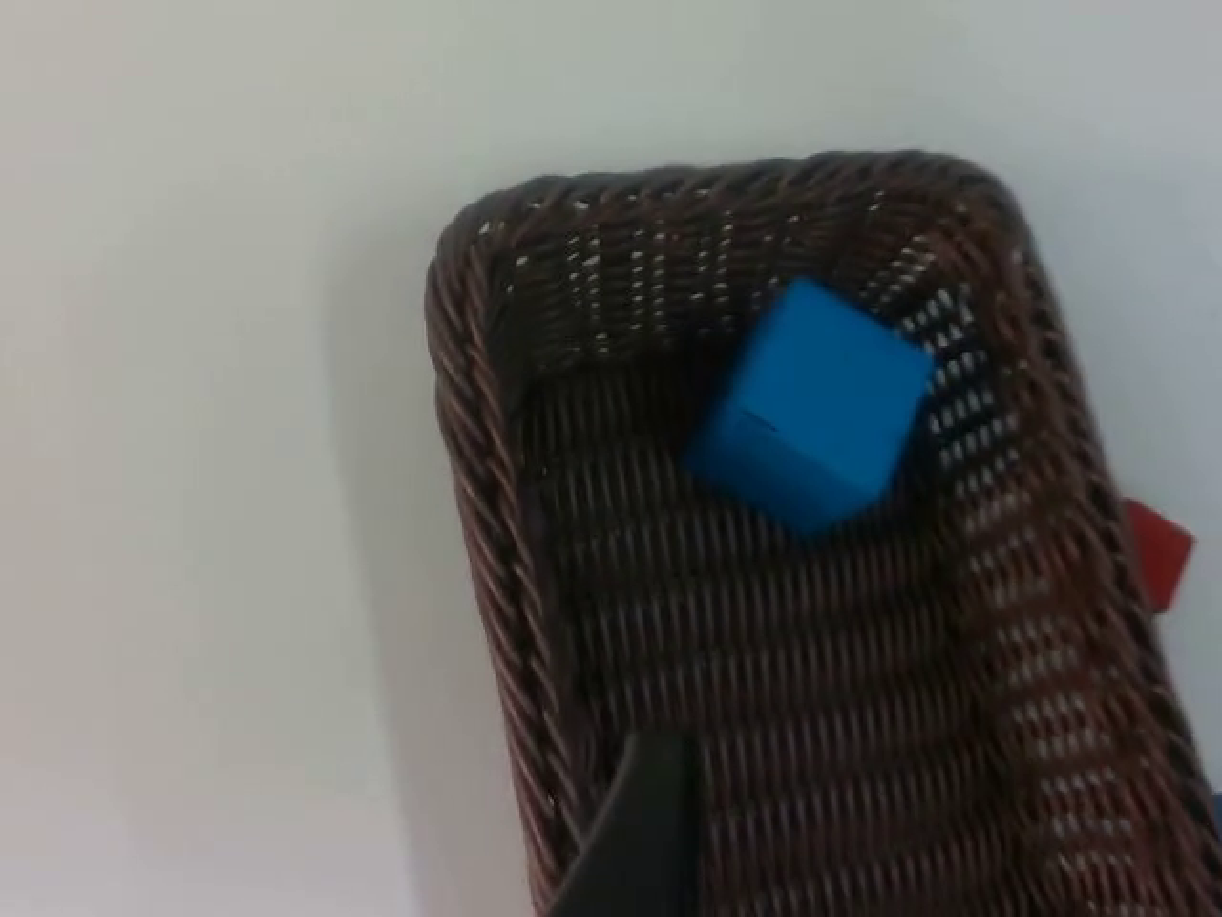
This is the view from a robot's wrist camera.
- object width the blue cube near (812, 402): 5.4 centimetres
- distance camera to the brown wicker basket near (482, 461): 30.4 centimetres
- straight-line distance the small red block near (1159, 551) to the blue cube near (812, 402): 15.0 centimetres
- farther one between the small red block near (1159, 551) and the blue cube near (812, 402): the small red block
